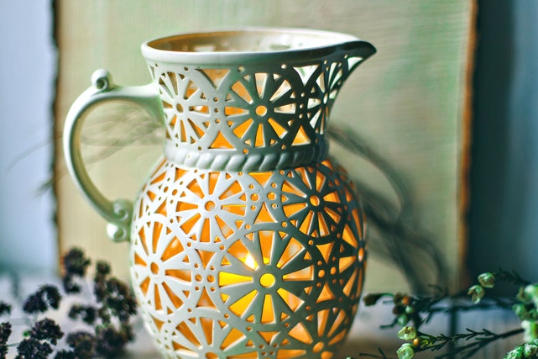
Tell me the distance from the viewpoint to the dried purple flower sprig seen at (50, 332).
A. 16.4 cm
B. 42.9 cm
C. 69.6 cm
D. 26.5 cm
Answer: C.
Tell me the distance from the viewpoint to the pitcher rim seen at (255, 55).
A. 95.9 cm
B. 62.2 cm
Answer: B.
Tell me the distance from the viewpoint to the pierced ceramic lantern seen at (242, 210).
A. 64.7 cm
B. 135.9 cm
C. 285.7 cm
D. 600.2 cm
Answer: A.
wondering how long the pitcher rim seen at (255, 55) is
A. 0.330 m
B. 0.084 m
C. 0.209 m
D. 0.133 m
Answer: D.
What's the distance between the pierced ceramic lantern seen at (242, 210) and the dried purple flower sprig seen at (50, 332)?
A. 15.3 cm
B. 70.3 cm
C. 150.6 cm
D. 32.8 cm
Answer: A.
